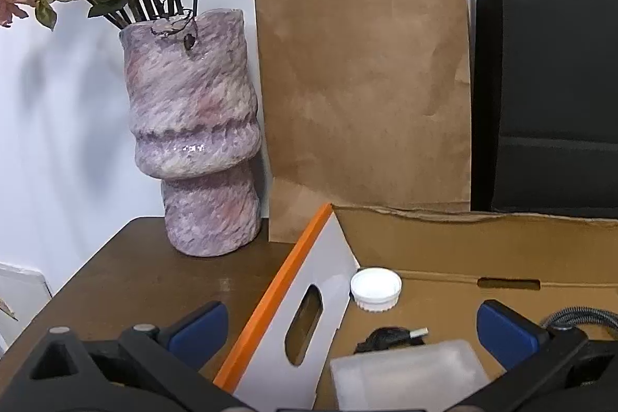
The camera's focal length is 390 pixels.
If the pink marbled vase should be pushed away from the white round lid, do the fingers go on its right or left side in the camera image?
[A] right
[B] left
A
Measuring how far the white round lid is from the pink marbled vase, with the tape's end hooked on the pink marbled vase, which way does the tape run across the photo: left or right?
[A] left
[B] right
B
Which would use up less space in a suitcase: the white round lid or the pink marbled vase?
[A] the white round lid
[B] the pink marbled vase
A
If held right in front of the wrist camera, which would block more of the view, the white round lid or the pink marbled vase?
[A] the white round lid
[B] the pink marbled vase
B
